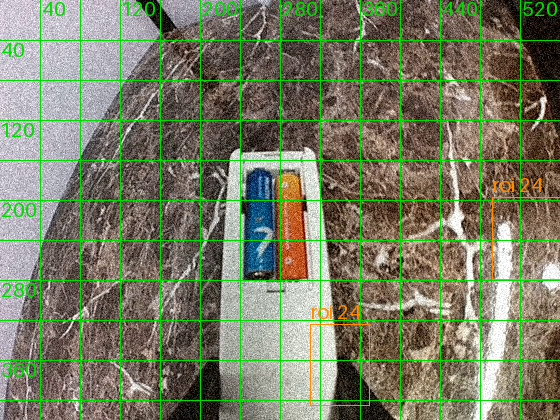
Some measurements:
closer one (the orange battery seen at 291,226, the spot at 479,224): The orange battery seen at 291,226
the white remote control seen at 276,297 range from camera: 9 centimeters
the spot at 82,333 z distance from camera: 30 centimeters
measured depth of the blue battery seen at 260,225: 10 centimeters
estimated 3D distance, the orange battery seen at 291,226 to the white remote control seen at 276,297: 3 centimeters
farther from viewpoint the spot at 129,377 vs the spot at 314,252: The spot at 129,377
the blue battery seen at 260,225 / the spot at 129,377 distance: 26 centimeters
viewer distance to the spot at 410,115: 26 centimeters
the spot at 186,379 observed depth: 23 centimeters
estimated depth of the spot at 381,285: 21 centimeters
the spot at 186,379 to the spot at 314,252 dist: 21 centimeters
